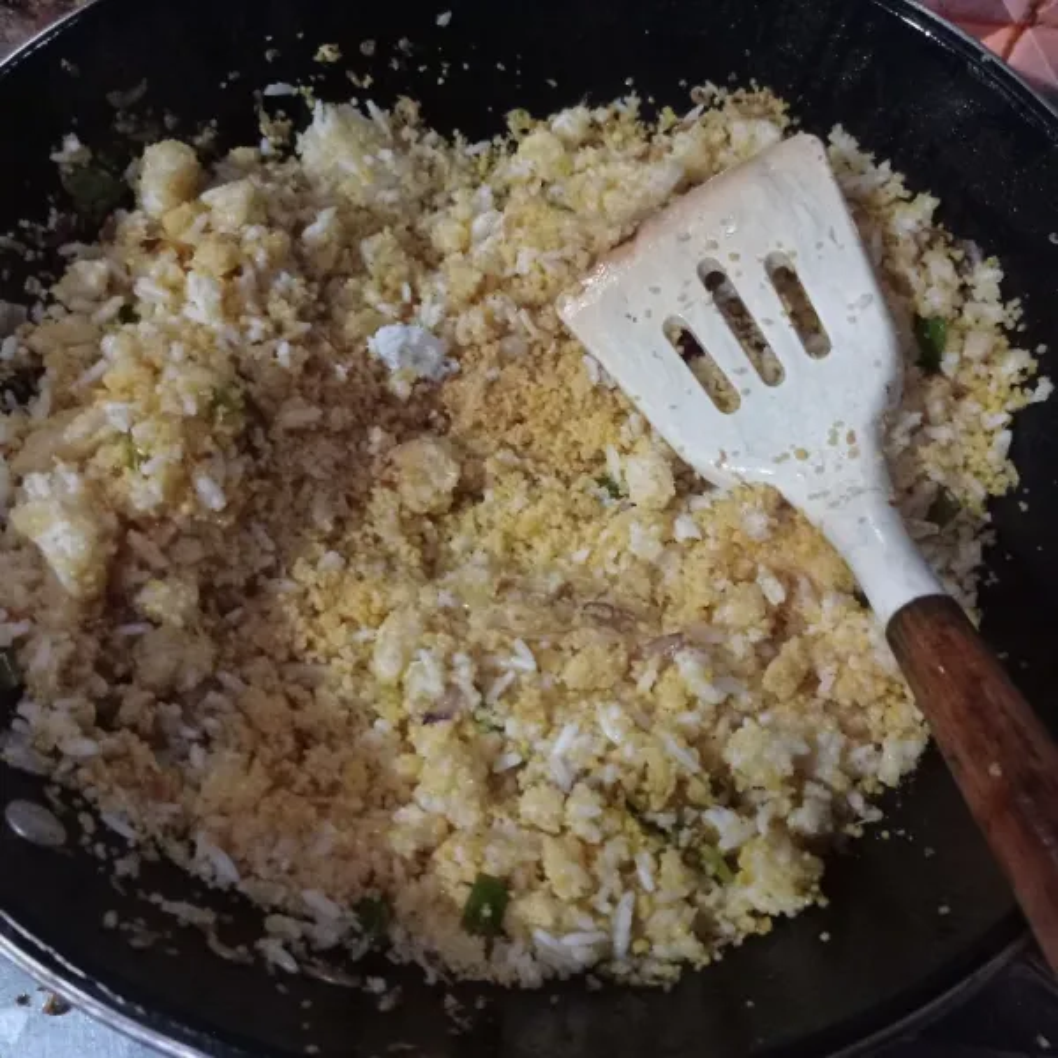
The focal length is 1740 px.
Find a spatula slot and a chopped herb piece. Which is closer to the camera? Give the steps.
Spatula slot: pixel (741, 323), depth ~ 44.0 cm
Chopped herb piece: pixel (485, 907), depth ~ 38.0 cm
Comparison: 38.0 < 44.0
Closer to the camera: chopped herb piece
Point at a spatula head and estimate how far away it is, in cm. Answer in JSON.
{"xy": [759, 265], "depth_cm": 42.6}
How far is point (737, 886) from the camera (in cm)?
38.5
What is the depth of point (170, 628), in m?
0.395
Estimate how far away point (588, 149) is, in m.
0.460
